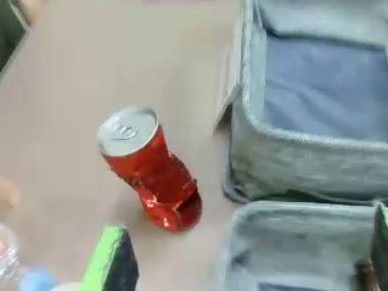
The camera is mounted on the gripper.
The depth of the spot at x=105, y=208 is 42.7 cm.
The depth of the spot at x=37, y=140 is 48.1 cm.
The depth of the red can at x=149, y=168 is 33.5 cm.
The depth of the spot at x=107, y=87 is 52.7 cm.
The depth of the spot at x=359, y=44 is 54.0 cm.
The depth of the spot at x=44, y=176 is 45.3 cm.
